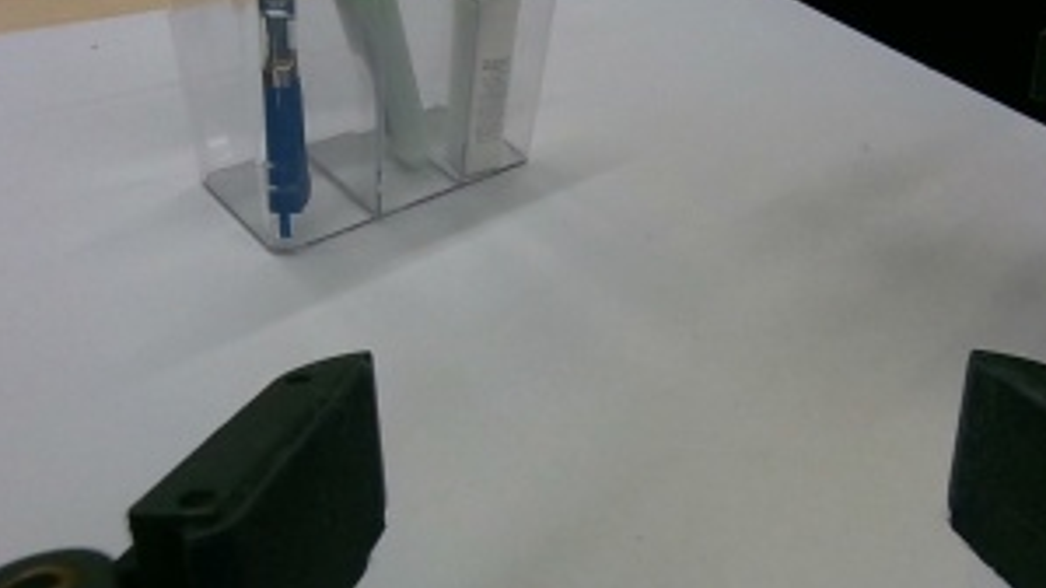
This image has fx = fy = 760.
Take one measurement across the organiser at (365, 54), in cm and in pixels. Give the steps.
Actual size: about 13.1 cm
Edge pixels: (183, 85), (540, 85)
Apparent size = 540 - 183 = 357 px
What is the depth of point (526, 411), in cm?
24.5
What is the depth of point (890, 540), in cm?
24.0
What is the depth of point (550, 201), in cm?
33.1
